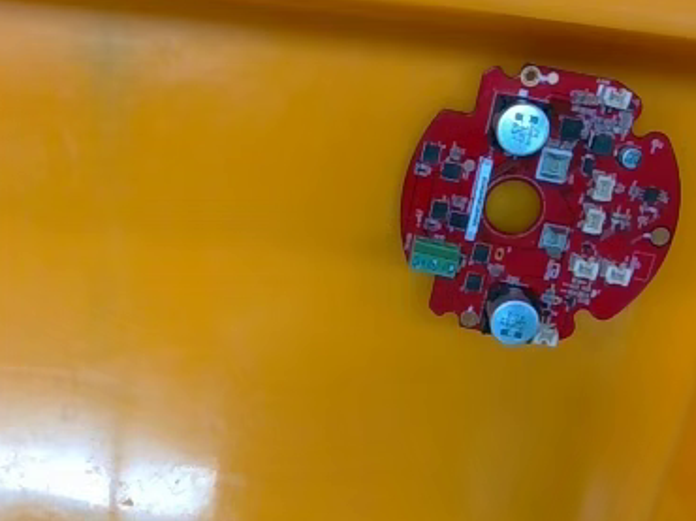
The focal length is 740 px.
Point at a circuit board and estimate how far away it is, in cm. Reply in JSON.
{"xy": [608, 213], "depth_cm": 24.4}
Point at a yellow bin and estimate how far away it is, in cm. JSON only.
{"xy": [172, 63], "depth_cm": 23.1}
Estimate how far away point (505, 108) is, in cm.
22.6
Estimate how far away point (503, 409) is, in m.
0.28
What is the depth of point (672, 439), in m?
0.29
